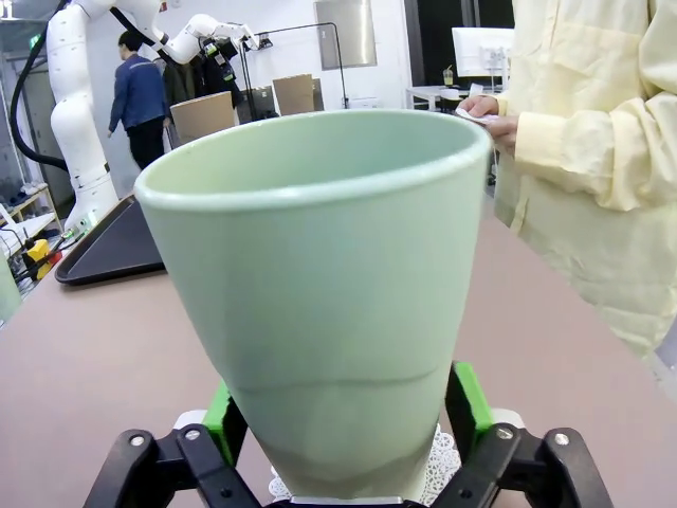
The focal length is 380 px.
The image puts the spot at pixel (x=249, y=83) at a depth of 373 cm.
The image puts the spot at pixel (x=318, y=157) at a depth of 12 cm.
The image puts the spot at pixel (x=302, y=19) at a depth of 357 cm.
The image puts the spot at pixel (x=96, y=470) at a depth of 18 cm.
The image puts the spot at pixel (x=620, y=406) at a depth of 17 cm.
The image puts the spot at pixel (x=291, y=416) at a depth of 8 cm.
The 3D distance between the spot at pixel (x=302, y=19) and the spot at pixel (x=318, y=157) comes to 438 cm.
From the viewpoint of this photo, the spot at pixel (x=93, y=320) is 32 cm away.
